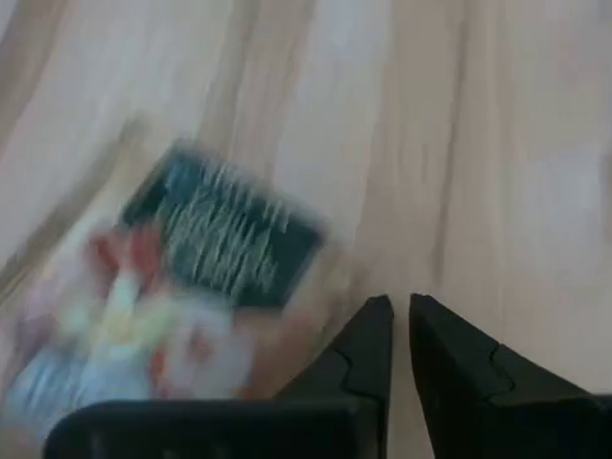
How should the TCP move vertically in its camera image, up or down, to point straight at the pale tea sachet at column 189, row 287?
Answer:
up
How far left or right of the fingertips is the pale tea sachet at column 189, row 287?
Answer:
49 millimeters left
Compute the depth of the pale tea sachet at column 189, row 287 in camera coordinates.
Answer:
96 millimeters
